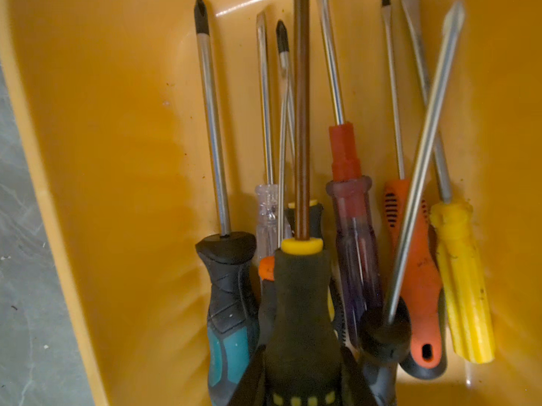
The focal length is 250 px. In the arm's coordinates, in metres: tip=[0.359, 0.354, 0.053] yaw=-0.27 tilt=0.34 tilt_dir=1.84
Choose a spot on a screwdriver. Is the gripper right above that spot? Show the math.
Screwdriver: pixel (227, 249)
Going straight down, the gripper lands at: (294, 358)
Error right in the image ≈ -0.036 m
Error up in the image ≈ 0.032 m
Image right, in the arm's axes = (cos(yaw), sin(yaw)) = (cos(-0.27), sin(-0.27)) = (0.964, -0.267)
Image up, in the arm's axes = (-sin(yaw), cos(yaw)) = (0.267, 0.964)
Move = error right * image right + error up * image up = -0.036 * (0.964, -0.267) + 0.032 * (0.267, 0.964) = (-0.026, 0.040) m
New position = tip + move = (0.359, 0.354) + (-0.026, 0.040) = (0.333, 0.394) m
Distance to move = sqrt((-0.026)^2 + 0.040^2) = 0.048 m
Lined up (within 0.02 m)? 0.048 >= 0.02, so no
